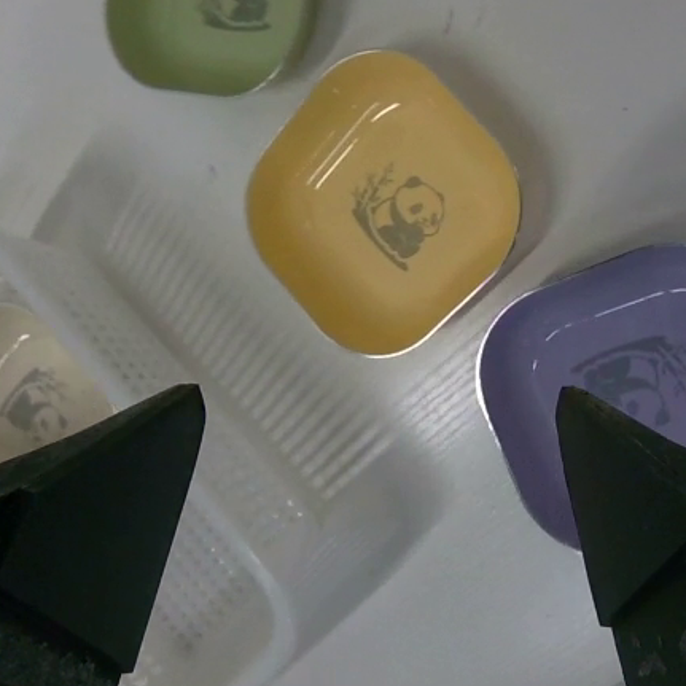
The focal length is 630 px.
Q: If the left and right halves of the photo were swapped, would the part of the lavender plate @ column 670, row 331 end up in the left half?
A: Yes
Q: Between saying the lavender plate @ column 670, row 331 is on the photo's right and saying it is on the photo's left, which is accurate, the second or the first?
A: The first
